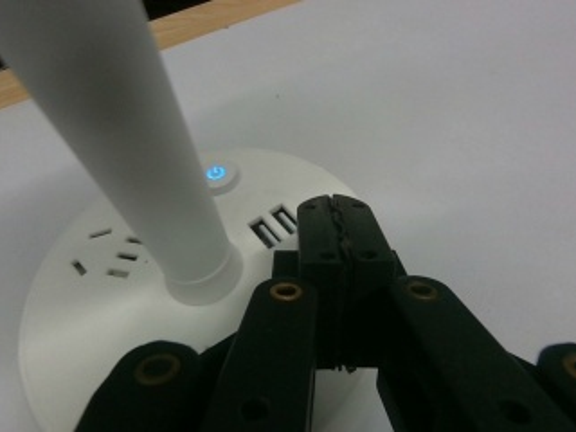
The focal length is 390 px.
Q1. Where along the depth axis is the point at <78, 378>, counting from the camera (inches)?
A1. 4.2

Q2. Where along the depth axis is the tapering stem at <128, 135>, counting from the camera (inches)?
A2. 2.7

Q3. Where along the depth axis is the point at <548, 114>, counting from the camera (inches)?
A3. 7.7

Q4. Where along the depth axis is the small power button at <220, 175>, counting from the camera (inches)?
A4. 5.7

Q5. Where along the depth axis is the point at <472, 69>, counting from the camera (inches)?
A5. 8.8

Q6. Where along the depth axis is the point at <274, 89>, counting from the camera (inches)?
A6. 9.1

